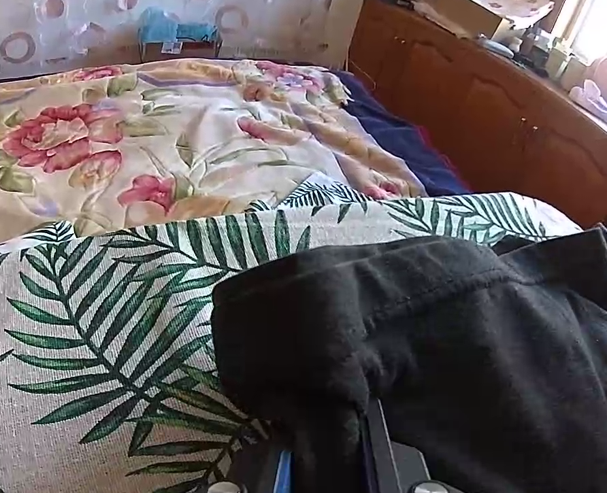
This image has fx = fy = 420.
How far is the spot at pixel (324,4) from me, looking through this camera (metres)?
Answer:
Around 1.7 metres.
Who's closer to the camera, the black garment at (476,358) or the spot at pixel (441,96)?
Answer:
The black garment at (476,358).
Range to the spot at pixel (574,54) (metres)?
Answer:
Around 1.2 metres.
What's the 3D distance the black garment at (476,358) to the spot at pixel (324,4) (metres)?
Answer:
Around 1.9 metres.
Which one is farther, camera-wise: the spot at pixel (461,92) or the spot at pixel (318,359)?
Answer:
The spot at pixel (461,92).
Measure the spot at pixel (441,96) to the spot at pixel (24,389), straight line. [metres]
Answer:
Around 1.6 metres.
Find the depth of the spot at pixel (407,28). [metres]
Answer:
Around 1.5 metres.
